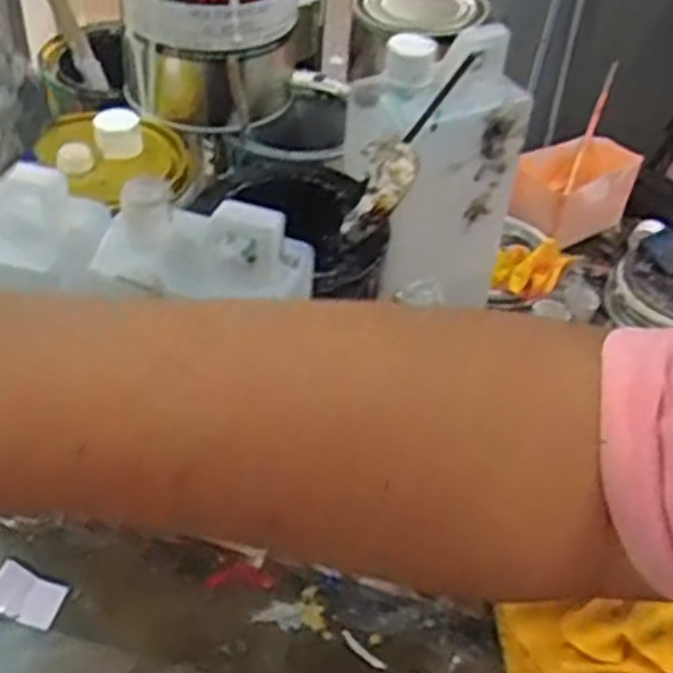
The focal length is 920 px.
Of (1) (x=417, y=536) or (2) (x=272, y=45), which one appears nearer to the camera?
(1) (x=417, y=536)

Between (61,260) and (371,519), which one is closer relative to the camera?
(371,519)

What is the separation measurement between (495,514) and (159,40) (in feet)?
1.231

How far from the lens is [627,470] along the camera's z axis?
273 millimetres

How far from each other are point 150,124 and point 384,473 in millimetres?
371

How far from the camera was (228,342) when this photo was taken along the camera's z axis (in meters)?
0.220

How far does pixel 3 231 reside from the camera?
0.419 meters

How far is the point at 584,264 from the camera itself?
74.3 centimetres

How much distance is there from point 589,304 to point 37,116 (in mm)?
494

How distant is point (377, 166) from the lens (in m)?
0.477

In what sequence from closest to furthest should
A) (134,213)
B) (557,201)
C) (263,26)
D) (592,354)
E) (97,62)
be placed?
(592,354) → (134,213) → (263,26) → (97,62) → (557,201)

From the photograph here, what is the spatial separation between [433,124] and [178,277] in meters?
0.177

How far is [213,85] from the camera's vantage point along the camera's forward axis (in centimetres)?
56.5

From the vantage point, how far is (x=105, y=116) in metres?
0.524

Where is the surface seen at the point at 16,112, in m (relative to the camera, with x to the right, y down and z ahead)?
(-0.098, -0.069, 0.281)

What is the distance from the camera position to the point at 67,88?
1.966ft

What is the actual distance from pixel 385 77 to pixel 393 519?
31.7 centimetres

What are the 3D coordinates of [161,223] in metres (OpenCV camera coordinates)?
(-0.078, -0.051, 0.410)

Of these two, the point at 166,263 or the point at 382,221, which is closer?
the point at 166,263

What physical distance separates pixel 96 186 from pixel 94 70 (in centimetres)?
16.8

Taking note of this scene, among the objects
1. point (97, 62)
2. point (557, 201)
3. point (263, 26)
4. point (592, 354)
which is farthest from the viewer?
point (557, 201)

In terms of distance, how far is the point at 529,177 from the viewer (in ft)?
2.438

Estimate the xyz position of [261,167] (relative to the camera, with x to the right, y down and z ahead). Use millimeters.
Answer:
(-44, -100, 544)
